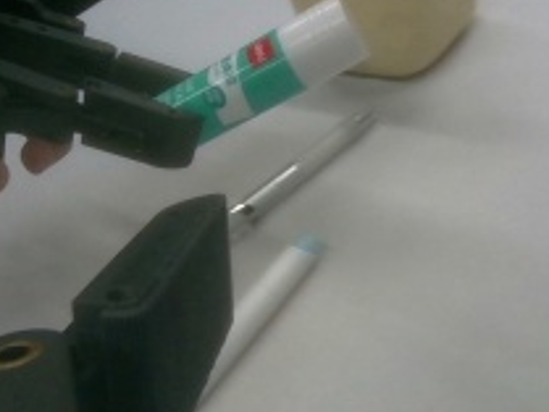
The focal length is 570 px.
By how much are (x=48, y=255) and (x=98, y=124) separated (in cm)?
12.9

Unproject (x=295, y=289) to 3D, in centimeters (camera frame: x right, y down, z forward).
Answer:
(0.9, 3.4, 23.3)

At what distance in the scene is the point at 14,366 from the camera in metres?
0.067

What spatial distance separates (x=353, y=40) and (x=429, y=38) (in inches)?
4.38

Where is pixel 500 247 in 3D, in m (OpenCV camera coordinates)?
(0.086, 0.016, 0.207)

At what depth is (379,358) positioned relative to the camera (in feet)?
0.641

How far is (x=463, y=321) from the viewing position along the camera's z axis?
0.191m

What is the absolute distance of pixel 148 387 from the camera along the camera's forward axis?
0.071 m

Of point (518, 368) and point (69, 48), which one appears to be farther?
point (69, 48)

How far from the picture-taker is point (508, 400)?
16.7 cm

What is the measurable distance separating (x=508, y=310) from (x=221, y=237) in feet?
0.434

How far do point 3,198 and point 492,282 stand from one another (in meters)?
0.303

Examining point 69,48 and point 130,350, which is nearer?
point 130,350

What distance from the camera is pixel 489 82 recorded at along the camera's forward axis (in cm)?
28.0

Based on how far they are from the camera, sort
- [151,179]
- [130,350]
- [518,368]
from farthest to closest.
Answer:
[151,179] → [518,368] → [130,350]

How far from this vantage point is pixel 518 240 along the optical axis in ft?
0.675

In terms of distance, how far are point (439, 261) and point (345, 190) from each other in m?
0.065

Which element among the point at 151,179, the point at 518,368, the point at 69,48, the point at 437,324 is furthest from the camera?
the point at 151,179

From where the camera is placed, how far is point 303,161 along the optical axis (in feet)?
0.921

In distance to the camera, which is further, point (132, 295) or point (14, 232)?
point (14, 232)

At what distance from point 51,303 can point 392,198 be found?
168 mm

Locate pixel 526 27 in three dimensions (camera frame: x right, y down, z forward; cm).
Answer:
(14.3, -10.1, 30.3)

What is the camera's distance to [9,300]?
30.0 centimetres
